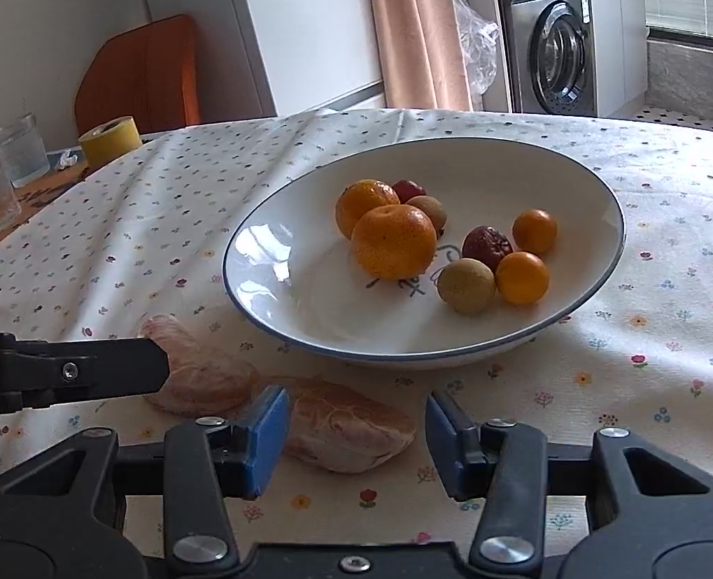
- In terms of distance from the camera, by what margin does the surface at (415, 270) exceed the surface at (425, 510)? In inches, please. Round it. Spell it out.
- Four inches.
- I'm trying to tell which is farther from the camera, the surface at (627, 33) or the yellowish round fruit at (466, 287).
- The surface at (627, 33).
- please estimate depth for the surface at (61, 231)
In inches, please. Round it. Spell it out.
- Eighteen inches.
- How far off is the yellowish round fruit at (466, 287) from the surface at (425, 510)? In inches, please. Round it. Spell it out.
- Four inches.
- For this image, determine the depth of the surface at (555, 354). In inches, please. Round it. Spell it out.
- Nine inches.
